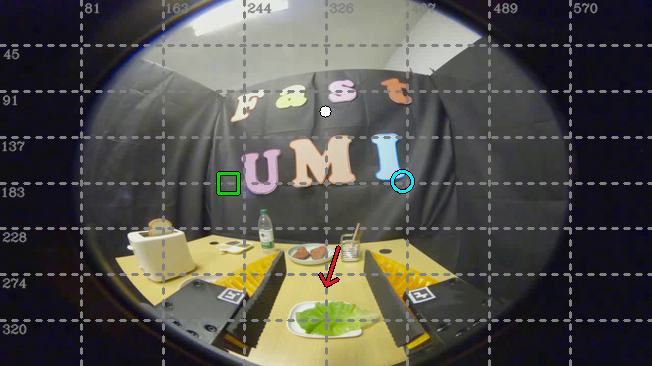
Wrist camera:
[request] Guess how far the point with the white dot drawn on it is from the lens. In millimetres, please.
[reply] Judging by eye, the point with the white dot drawn on it is 1023 mm from the camera.
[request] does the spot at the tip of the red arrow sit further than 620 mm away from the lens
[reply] No
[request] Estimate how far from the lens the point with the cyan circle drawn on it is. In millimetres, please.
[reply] Relative to the camera, the point with the cyan circle drawn on it sits at a depth of 934 mm.
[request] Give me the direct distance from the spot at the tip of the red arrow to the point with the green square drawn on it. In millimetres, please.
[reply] A straight line from the spot at the tip of the red arrow to the point with the green square drawn on it would be 1038 mm long.
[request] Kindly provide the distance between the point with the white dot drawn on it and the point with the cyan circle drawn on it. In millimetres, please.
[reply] The real-world distance between the point with the white dot drawn on it and the point with the cyan circle drawn on it is approximately 734 mm.
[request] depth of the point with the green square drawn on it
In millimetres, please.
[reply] The point with the green square drawn on it has a depth from the camera of 1060 mm.
